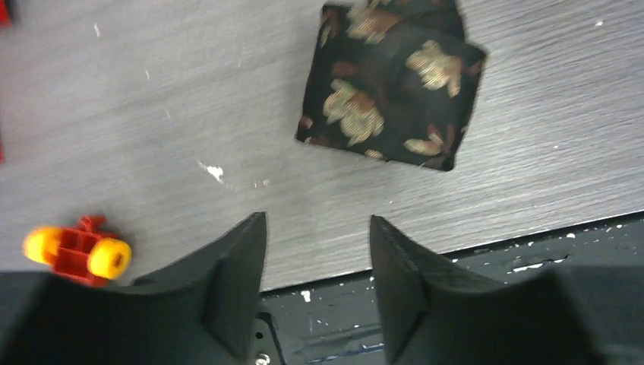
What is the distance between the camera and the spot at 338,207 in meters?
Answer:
0.24
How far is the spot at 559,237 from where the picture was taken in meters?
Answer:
0.23
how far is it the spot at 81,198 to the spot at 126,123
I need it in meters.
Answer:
0.07
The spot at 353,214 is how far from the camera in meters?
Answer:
0.24
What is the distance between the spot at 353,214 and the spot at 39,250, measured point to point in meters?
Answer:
0.22
